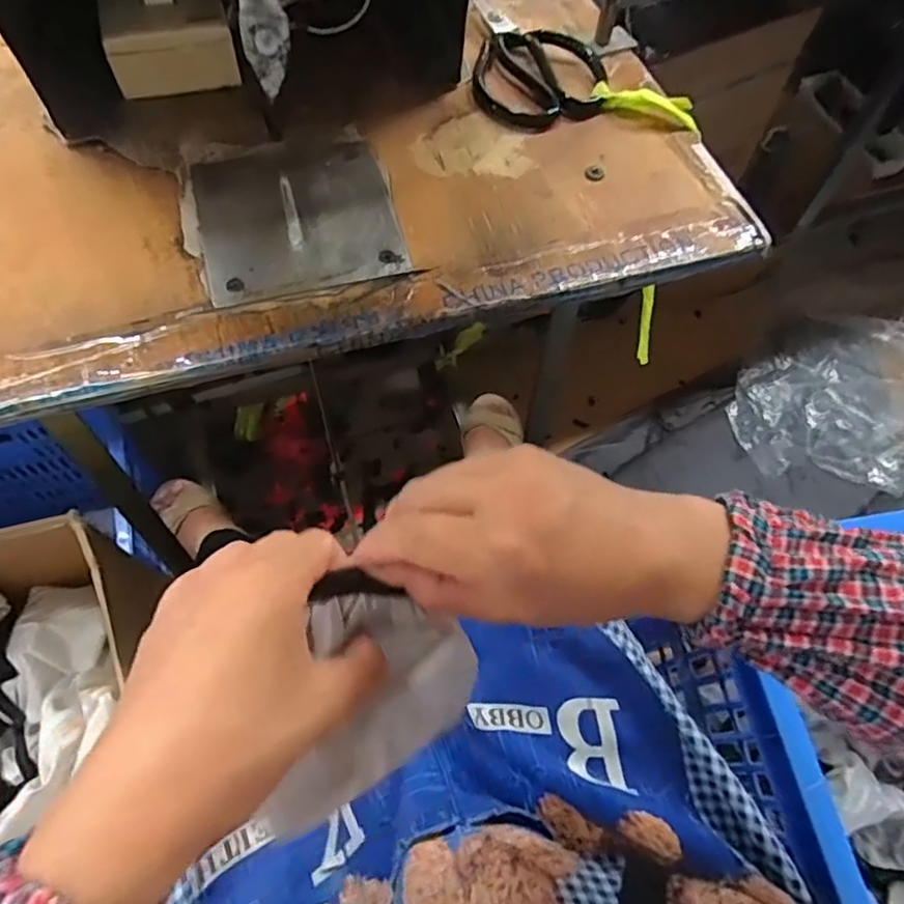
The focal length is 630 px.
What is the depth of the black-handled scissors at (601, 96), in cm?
49.6
